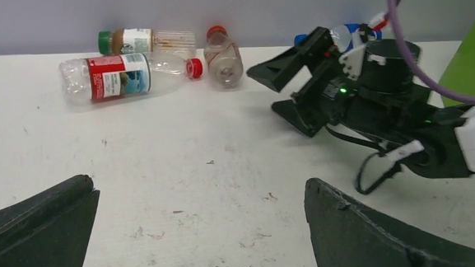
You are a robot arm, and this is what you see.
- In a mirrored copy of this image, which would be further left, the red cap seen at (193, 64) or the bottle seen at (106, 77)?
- the red cap
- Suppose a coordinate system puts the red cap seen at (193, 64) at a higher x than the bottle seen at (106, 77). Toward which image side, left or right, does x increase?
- right
